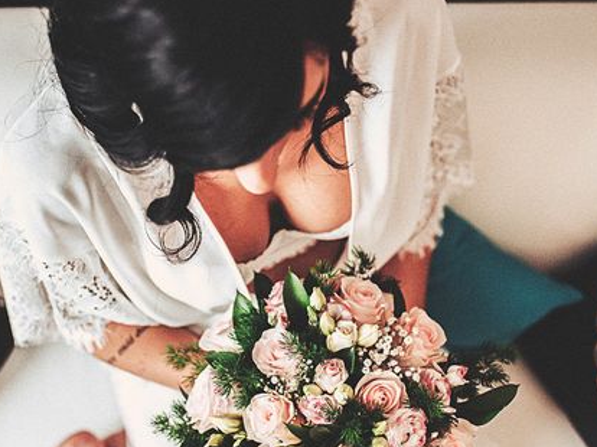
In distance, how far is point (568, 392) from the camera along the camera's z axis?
136 cm

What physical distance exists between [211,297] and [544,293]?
61 centimetres

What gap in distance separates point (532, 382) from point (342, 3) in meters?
0.95

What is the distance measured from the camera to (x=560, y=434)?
1.38 m

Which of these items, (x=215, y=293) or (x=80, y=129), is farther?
(x=215, y=293)

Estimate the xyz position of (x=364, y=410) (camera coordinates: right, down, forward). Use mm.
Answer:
(68, 193, 768)

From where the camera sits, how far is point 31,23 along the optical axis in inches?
50.8

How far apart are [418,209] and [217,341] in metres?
0.50

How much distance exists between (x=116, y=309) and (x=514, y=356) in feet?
1.95

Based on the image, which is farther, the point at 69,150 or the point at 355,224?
the point at 355,224

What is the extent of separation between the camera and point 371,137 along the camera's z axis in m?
1.09

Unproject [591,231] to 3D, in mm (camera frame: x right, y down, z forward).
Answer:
(550, 15, 1421)

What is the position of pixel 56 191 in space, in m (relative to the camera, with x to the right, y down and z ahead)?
(-0.31, -0.04, 0.96)

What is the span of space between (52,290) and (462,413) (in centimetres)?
62

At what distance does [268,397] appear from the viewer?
766 mm

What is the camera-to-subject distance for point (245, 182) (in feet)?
2.80

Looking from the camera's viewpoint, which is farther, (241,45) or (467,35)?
(467,35)

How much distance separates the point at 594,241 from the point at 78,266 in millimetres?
958

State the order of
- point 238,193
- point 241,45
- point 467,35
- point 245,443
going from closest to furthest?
point 241,45, point 245,443, point 238,193, point 467,35

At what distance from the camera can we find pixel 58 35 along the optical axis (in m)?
0.76

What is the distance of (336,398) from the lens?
30.2 inches

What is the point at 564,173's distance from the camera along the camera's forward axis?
1.35m

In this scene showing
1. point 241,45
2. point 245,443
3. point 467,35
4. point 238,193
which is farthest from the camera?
point 467,35
